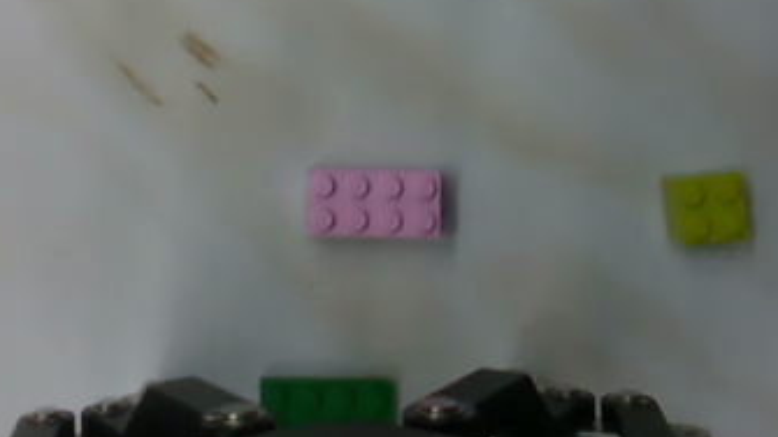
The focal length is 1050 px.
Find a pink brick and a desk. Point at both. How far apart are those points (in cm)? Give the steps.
Pink brick: at (379, 203), depth ≈ 24.9 cm
Desk: at (73, 36), depth ≈ 25.8 cm
Offset in the image plane ≈ 8.5 cm
Depth offset = 25.8 − 24.9 = 0.9 cm
Distance = √(offset in the image plane² + depth offset²) = √(8.5² + 0.9²) = 8.5 cm
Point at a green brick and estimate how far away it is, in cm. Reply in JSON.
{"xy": [326, 400], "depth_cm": 25.3}
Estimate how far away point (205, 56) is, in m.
0.26
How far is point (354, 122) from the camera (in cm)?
25.8
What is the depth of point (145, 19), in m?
0.26
